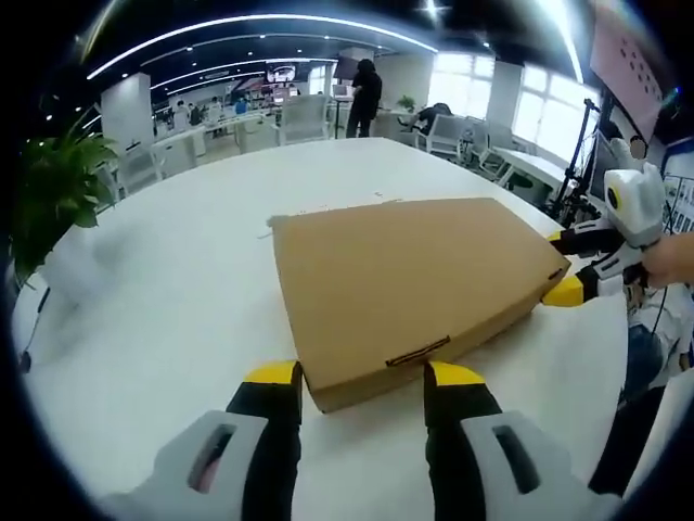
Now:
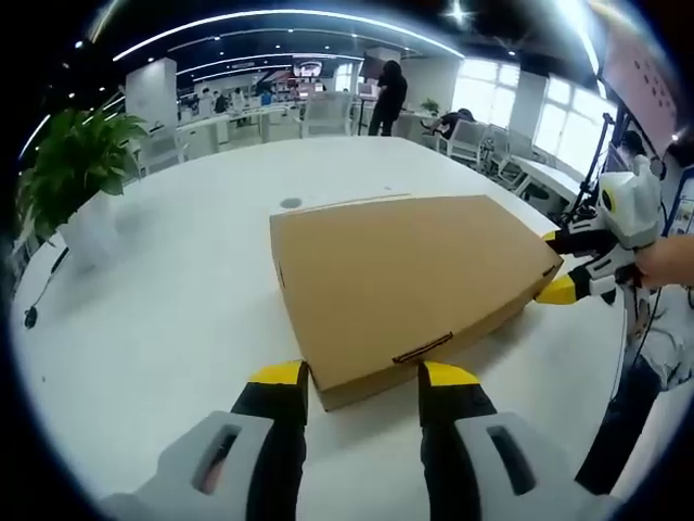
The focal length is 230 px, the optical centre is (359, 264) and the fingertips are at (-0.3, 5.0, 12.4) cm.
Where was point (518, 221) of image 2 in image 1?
[524, 223]
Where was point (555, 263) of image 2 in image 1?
[562, 265]
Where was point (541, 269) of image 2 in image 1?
[547, 272]
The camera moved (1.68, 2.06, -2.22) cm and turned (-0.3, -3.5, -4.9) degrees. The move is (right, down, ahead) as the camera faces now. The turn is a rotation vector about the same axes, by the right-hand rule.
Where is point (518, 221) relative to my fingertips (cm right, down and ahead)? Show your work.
Match in image 1: (524, 223)
Lens distortion: too large to triangulate
Depth by eye ≈ 23.8 cm
Right of the camera ≈ 20.3 cm
Down from the camera ≈ -5.4 cm
From the fingertips = (right, down, depth) − fingertips = (20.3, -5.4, 23.8) − (-0.3, 5.0, 12.4) = (20.6, -10.4, 11.4) cm
Between the fingers? no
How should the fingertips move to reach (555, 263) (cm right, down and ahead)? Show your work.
Match in image 1: (562, 265)
Lens distortion: too large to triangulate
Depth by eye ≈ 18.6 cm
Right of the camera ≈ 21.9 cm
Down from the camera ≈ -0.2 cm
From the fingertips = (right, down, depth) − fingertips = (21.9, -0.2, 18.6) − (-0.3, 5.0, 12.4) = (22.2, -5.2, 6.2) cm
Between the fingers? no
